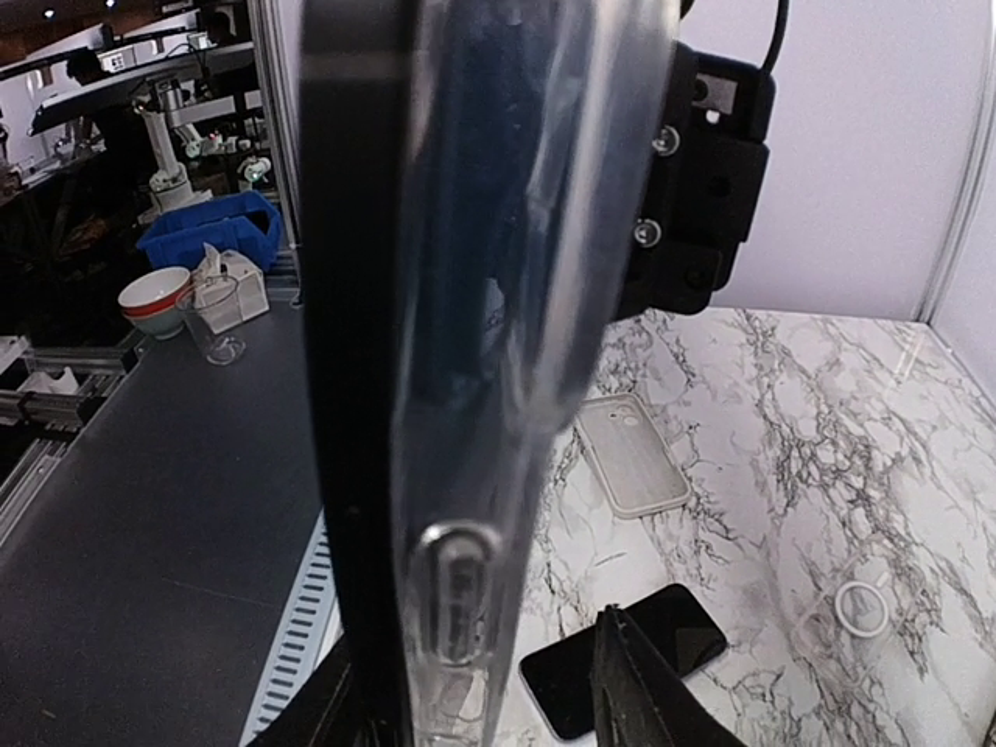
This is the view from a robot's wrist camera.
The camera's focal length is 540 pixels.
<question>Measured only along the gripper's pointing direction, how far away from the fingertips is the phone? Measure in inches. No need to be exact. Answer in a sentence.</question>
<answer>Along the gripper's pointing direction, the phone lies ahead of the fingertips by 7 in.</answer>
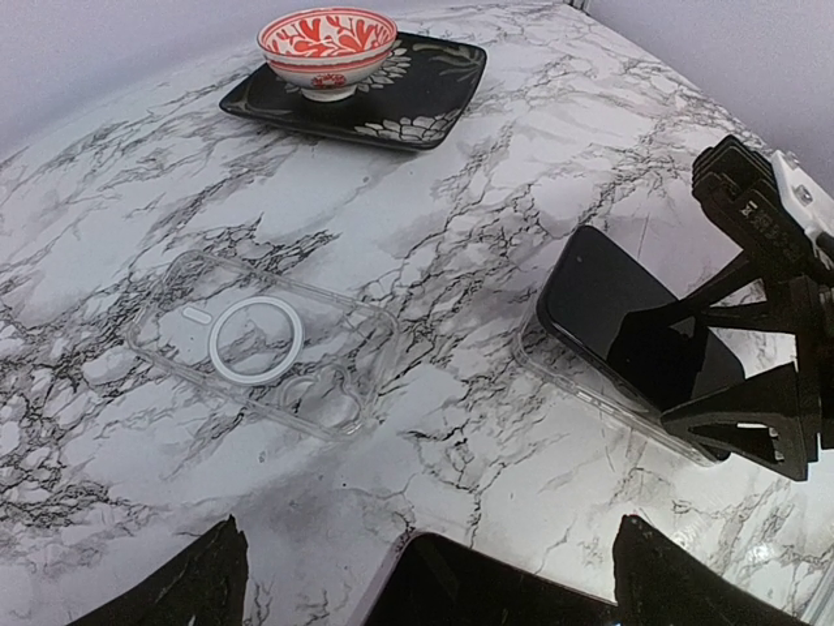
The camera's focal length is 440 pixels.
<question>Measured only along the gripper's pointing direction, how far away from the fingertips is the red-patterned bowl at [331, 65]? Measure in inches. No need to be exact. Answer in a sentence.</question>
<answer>Along the gripper's pointing direction, the red-patterned bowl lies ahead of the fingertips by 11 in.</answer>
